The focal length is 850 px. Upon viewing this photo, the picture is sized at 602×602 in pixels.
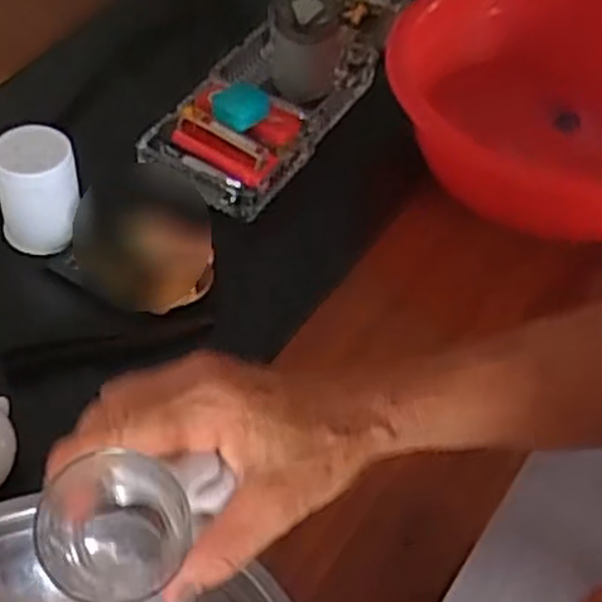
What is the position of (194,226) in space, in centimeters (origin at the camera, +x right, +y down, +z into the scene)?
(-8.7, -5.6, 68.8)

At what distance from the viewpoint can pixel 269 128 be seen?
75.3cm

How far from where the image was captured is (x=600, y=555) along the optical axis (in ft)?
4.151

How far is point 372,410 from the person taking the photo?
0.342m

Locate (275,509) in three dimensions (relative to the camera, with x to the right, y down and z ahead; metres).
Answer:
(-0.010, 0.079, 0.316)

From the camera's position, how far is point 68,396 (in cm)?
61.8

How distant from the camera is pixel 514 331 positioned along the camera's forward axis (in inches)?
15.82

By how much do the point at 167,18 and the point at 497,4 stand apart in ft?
1.093

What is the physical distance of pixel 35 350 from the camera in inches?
23.83

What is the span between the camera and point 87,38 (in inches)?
34.12

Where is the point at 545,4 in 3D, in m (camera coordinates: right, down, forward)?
(0.215, -0.260, 0.840)

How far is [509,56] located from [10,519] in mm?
606

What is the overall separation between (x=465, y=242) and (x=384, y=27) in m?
0.278

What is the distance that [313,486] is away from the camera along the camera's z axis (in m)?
0.324

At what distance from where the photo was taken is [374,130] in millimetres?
803
